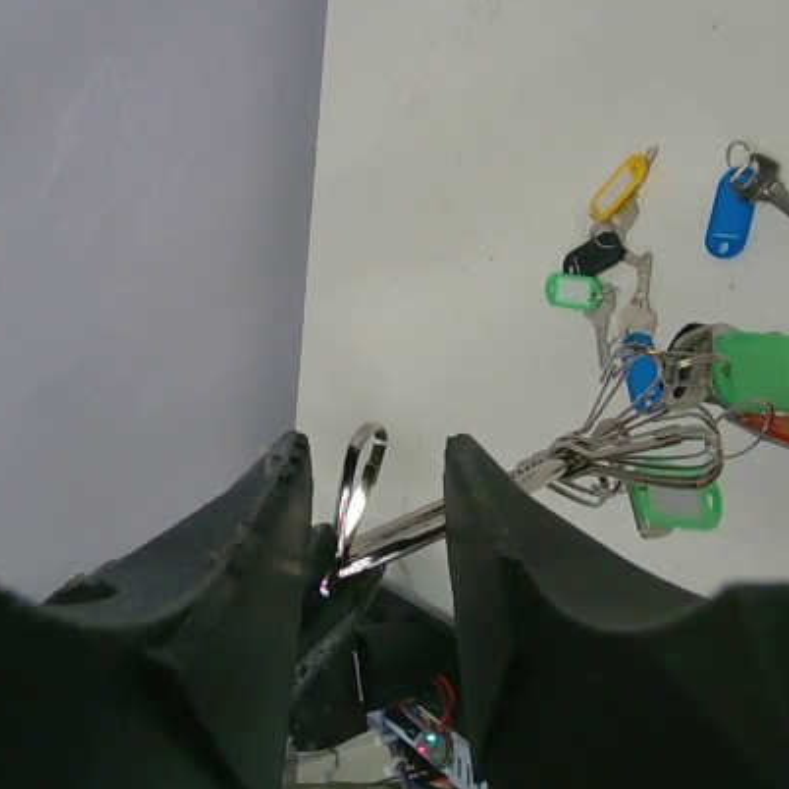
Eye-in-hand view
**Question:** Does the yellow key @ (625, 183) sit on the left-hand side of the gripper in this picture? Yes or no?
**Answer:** no

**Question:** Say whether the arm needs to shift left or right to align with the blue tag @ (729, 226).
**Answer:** Hmm, right.

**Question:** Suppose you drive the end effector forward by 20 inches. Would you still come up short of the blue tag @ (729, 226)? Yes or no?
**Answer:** no

